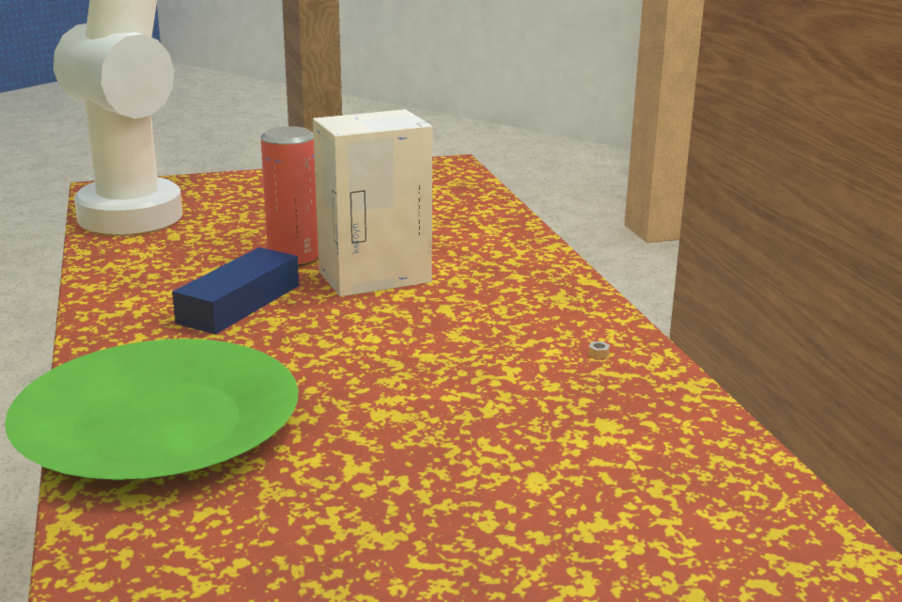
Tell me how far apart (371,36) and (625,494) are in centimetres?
385.9

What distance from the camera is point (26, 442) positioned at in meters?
0.755

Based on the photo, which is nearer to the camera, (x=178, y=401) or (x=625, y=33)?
(x=178, y=401)

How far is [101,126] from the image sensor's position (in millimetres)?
1148

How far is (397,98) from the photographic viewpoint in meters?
4.403

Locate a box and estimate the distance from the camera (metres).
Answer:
[374, 200], 1.010 metres

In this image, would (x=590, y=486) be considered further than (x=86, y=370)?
No

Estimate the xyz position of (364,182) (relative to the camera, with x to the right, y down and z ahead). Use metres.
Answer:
(-0.080, -0.109, 0.998)

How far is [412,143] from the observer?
1003 millimetres

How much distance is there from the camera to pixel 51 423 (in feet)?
2.604

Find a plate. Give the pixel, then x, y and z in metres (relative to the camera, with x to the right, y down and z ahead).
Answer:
(151, 408), at (-0.228, 0.082, 0.827)

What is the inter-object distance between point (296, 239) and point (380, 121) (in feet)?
0.509

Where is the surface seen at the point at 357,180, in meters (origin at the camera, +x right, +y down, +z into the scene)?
(-0.086, -0.111, 0.995)

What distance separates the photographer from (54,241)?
9.719 feet

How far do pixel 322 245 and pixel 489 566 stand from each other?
47.7 centimetres

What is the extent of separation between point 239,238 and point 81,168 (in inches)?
103.04

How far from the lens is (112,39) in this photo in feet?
3.631

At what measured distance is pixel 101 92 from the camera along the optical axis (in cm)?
110.6
